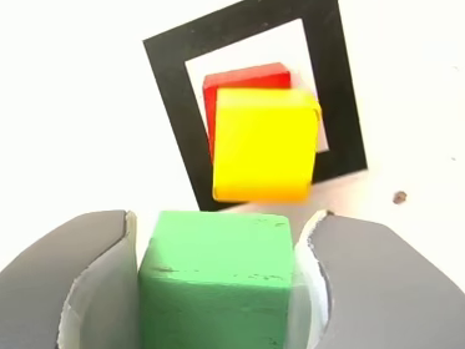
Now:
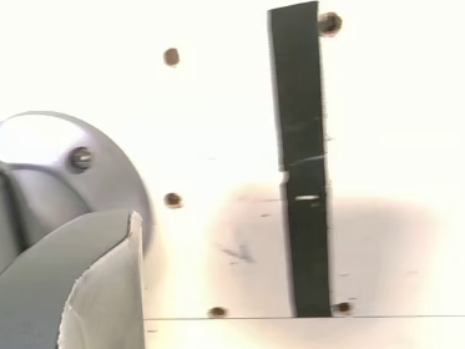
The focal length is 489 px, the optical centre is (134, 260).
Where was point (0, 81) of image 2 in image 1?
out of view
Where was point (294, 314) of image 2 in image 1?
out of view
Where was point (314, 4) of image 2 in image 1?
out of view
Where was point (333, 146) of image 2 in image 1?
out of view
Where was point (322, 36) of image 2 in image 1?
out of view
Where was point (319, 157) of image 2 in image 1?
out of view
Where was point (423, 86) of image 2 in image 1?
out of view
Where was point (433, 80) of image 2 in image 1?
out of view
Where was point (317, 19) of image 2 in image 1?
out of view
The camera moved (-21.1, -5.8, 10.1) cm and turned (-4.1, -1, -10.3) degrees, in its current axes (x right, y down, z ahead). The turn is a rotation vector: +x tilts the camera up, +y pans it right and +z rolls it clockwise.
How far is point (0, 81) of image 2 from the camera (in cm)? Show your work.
In image 1: out of view, so can't triangulate
Estimated depth ≈ 23.4 cm
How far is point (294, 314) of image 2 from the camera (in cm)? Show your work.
In image 1: out of view, so can't triangulate
Estimated depth ≈ 26.0 cm
